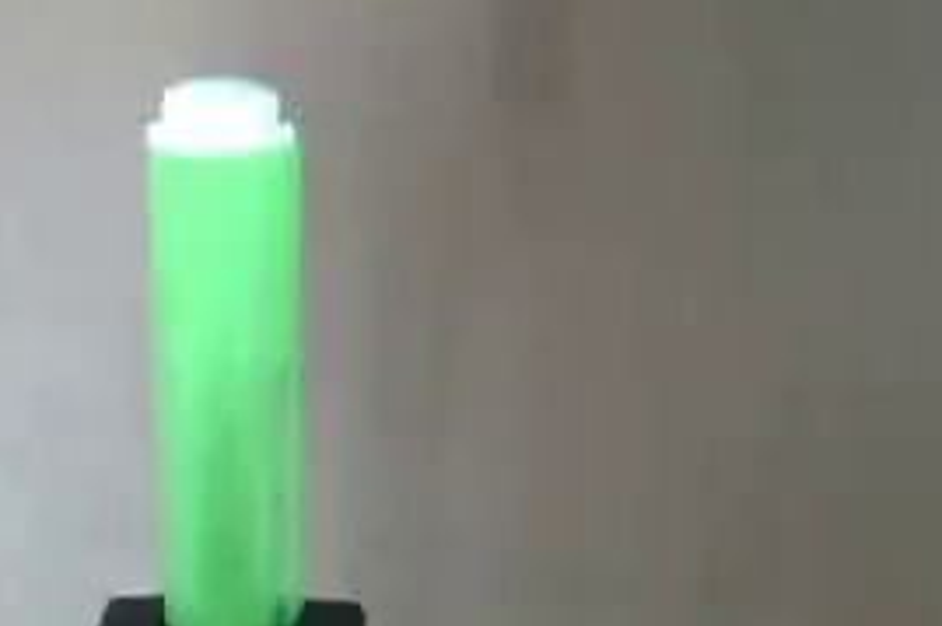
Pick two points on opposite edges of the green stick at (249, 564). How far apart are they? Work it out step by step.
Real size ≈ 1.5 cm
Edge pixels: (162, 564), (299, 564)
Apparent size = 299 − 162 = 137 px
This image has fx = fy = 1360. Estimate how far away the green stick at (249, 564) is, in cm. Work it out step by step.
Depth = focal length × real size / apparent size = 1360 × 1.5 / 137 = 14.9 cm
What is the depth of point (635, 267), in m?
0.342
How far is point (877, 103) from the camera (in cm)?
33.4
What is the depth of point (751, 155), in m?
0.337
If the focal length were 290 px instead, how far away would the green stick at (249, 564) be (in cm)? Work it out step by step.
Depth = focal length × real size / apparent size = 290 × 1.5 / 137 = 3.2 cm
